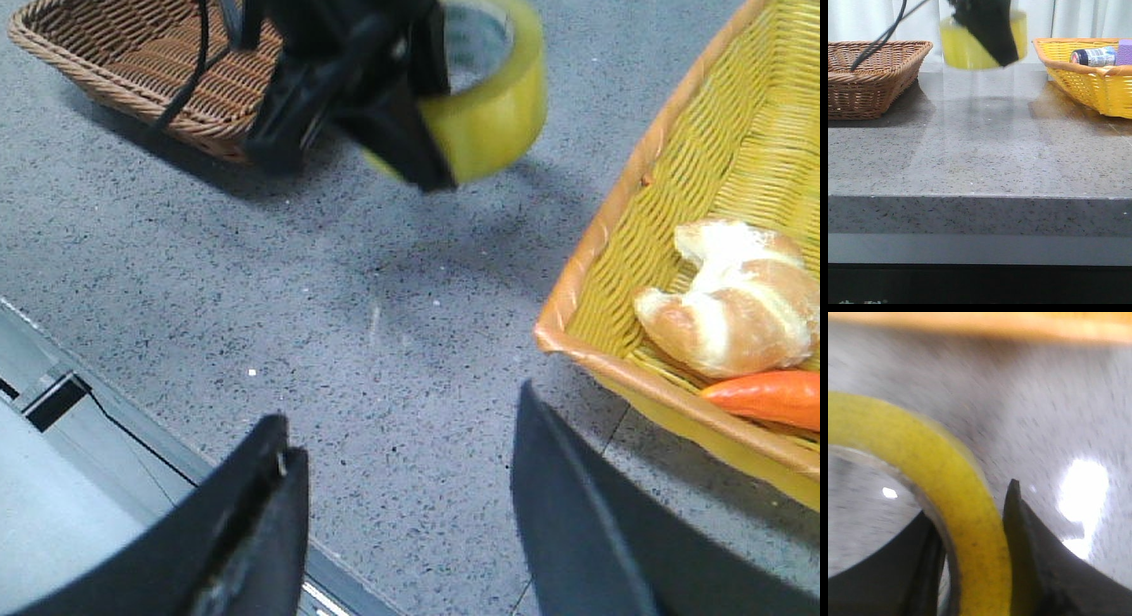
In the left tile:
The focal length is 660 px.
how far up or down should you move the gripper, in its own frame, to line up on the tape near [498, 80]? 46 millimeters up
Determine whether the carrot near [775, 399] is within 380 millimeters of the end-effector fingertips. yep
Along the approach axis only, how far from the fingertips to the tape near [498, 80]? 234 millimeters
